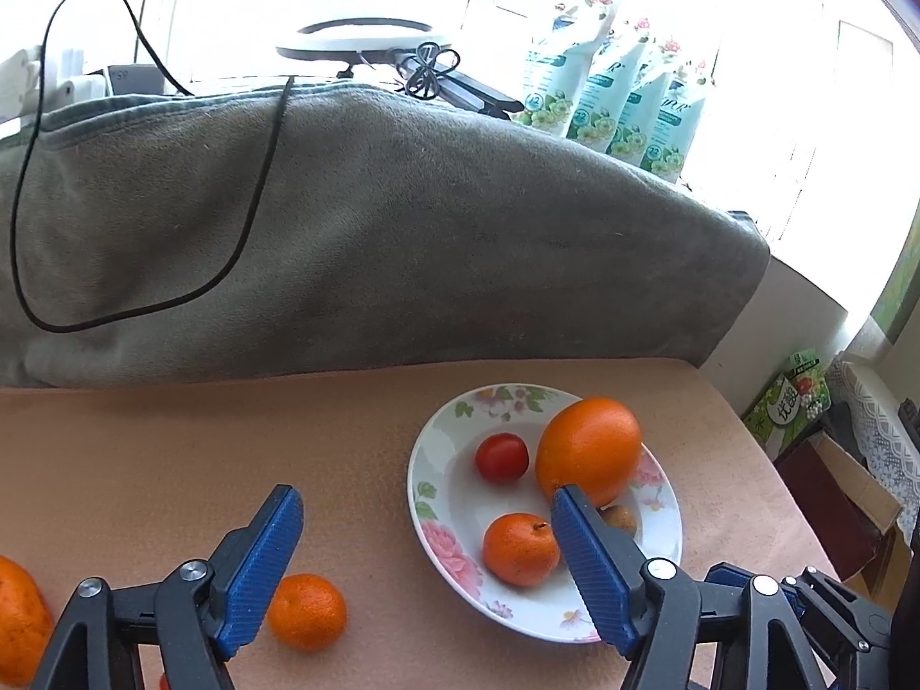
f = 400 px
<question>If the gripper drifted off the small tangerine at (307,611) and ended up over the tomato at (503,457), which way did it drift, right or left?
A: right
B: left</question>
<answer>A</answer>
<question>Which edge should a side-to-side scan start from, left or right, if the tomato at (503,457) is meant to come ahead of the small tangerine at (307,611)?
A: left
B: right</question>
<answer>B</answer>
